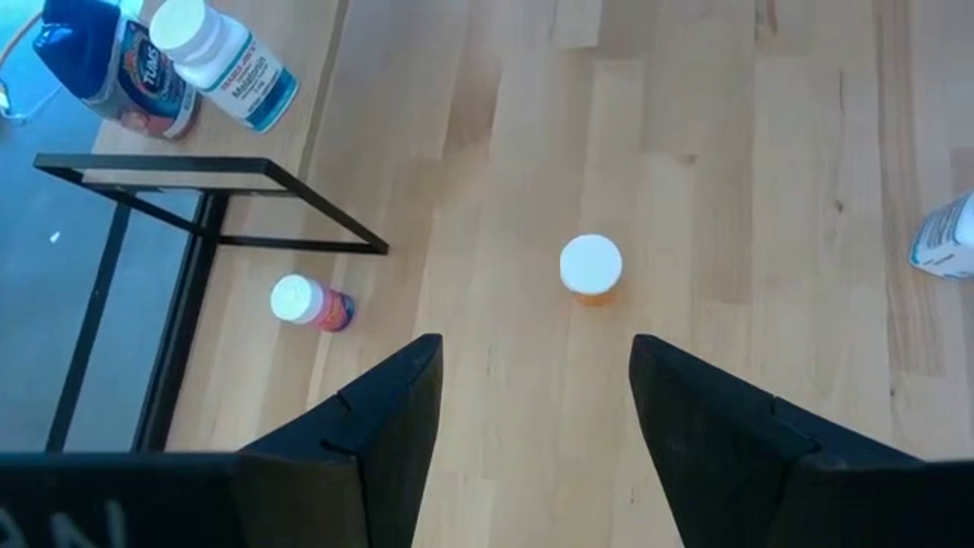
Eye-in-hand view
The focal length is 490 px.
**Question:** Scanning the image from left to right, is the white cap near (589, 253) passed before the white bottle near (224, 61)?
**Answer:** No

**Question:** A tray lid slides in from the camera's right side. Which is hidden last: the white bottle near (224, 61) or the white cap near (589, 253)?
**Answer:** The white bottle

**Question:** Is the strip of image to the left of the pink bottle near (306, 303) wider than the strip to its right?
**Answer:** No

